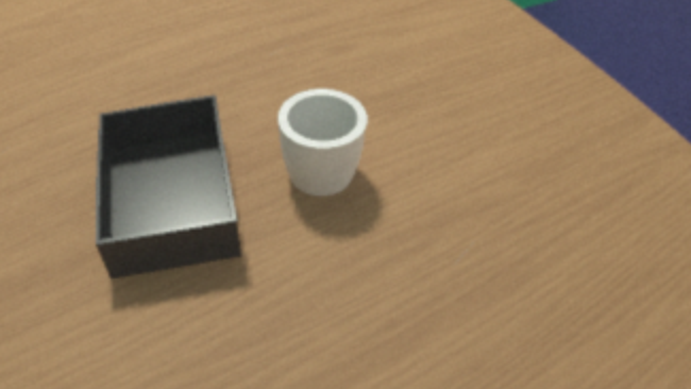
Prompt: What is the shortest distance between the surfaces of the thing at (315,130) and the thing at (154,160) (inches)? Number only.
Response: 1.2

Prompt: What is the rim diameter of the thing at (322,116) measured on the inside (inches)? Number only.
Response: 1.5

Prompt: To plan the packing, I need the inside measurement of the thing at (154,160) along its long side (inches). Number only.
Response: 3.7

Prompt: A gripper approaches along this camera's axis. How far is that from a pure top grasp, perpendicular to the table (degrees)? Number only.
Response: 42

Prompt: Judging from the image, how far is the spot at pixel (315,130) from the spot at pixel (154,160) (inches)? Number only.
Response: 3.9

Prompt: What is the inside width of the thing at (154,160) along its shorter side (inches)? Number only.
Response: 2.6

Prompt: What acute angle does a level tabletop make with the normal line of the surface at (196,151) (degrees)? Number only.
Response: 90

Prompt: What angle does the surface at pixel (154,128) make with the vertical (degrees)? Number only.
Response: 0

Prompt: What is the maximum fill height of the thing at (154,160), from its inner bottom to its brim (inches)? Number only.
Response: 1.1

